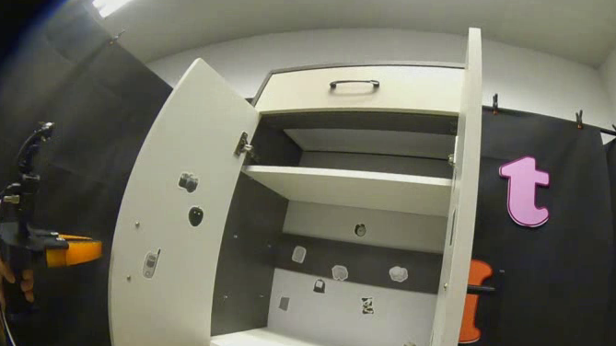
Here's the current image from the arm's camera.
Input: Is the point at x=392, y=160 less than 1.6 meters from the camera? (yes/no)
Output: Yes
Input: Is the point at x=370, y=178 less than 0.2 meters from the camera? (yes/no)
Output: No
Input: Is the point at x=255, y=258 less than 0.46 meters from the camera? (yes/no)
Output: No
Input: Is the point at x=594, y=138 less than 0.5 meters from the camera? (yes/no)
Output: No
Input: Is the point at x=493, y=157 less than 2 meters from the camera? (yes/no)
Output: Yes
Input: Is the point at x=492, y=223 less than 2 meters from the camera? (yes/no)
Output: Yes
